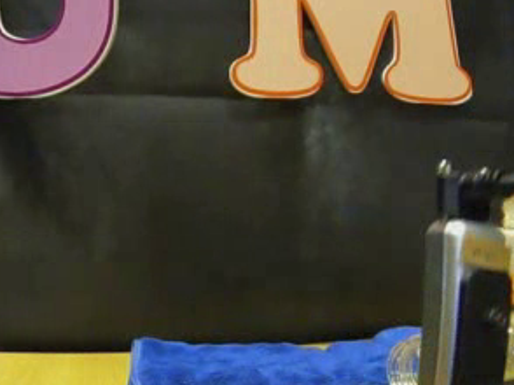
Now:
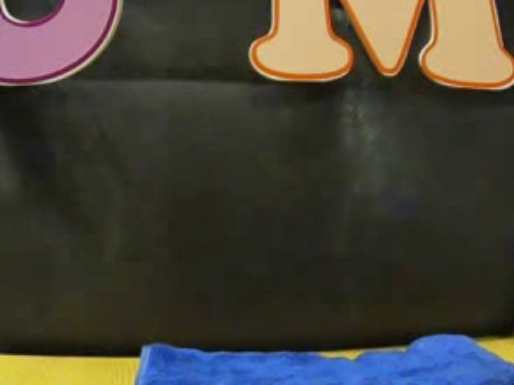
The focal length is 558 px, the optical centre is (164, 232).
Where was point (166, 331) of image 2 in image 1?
[150, 328]
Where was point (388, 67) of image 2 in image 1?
[354, 85]
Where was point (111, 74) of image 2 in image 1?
[101, 89]
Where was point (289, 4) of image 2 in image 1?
[266, 26]
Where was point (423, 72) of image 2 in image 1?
[386, 89]
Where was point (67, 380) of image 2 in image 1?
[62, 374]
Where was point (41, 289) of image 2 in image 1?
[33, 289]
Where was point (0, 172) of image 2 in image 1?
out of view
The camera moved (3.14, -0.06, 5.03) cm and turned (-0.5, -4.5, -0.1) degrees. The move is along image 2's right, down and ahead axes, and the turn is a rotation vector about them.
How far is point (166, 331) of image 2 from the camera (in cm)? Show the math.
Same point in image 1: (150, 328)
Lens distortion: too large to triangulate
Depth ≈ 60.5 cm
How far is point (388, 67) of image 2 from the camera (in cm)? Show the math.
Same point in image 1: (354, 85)
Lens distortion: too large to triangulate
Depth ≈ 54.9 cm
